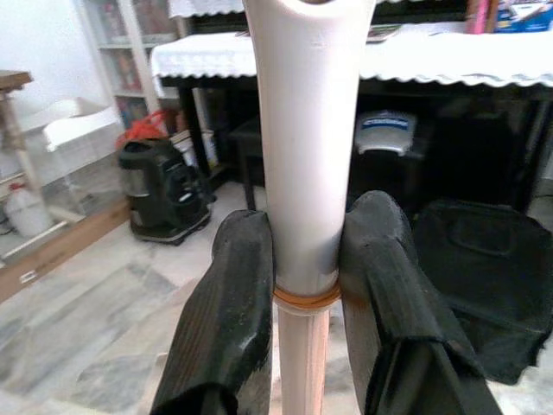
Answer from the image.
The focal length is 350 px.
### I need the depth offset of the point at x=481, y=253 relative to the white handle at x=304, y=156, please.
(A) 57.6 cm
(B) 37.6 cm
(C) 88.3 cm
(C) 88.3 cm

### I need the depth offset of the point at x=4, y=127 relative to the point at x=141, y=349, please.
(A) 35.4 cm
(B) 99.4 cm
(C) 70.4 cm
(D) 49.9 cm
(A) 35.4 cm

### I need the depth offset of the point at x=486, y=260 relative to the point at x=332, y=236, please.
(A) 162.7 cm
(B) 84.7 cm
(C) 312.5 cm
(B) 84.7 cm

### In this image, is the point at x=308, y=34 over 3 cm away from the camera?
(A) Yes
(B) No
(A) Yes

### Checking: how far is the white handle at x=304, y=156 from the point at x=141, y=349?
(A) 53.1 cm
(B) 112.2 cm
(B) 112.2 cm

### Is it more than 20 cm from the camera to the point at x=268, y=162?
(A) No
(B) Yes
(A) No

